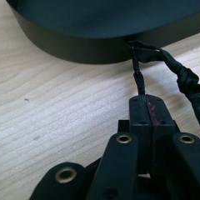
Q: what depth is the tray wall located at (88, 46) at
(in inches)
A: 5.2 in
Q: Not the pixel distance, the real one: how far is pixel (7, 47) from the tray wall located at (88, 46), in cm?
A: 7.4 cm
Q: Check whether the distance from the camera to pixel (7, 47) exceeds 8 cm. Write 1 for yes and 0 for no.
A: 1
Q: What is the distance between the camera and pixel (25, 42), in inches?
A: 6.5 in
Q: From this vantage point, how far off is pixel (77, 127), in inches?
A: 5.0 in
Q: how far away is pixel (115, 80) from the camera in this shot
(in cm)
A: 14.3 cm
